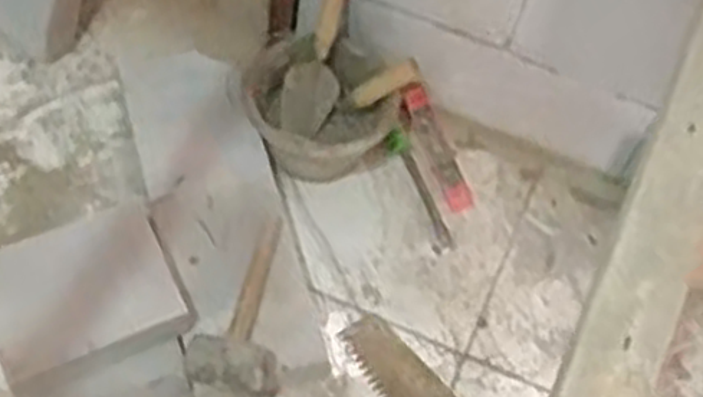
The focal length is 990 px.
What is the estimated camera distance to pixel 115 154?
1583 mm

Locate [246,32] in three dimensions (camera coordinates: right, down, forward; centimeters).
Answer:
(-18.1, -28.5, 170.7)

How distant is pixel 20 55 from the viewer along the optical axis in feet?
5.398

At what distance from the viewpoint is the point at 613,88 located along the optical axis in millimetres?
1479

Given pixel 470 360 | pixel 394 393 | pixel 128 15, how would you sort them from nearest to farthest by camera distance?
pixel 394 393 → pixel 470 360 → pixel 128 15

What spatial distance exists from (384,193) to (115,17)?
1.839ft

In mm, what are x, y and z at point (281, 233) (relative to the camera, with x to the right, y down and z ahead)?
(-103, 51, 1435)

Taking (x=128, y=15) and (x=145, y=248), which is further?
(x=128, y=15)

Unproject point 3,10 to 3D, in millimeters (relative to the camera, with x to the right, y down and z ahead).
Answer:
(-577, -312, 1613)

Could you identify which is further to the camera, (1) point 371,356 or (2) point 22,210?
(2) point 22,210

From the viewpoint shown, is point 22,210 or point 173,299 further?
point 22,210

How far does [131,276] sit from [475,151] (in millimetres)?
625

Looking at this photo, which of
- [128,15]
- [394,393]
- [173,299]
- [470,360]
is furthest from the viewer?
[128,15]

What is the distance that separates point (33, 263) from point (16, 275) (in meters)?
0.029

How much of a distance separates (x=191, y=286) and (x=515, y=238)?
522mm

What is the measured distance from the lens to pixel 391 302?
1.521 meters

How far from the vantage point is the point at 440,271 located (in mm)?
1547

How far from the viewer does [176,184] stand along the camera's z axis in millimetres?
1490

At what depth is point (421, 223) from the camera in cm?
157.9

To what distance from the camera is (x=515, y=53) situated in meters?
1.516

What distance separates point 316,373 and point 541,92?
1.794 feet

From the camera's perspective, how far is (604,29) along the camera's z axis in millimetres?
1422

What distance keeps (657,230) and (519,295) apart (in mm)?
854
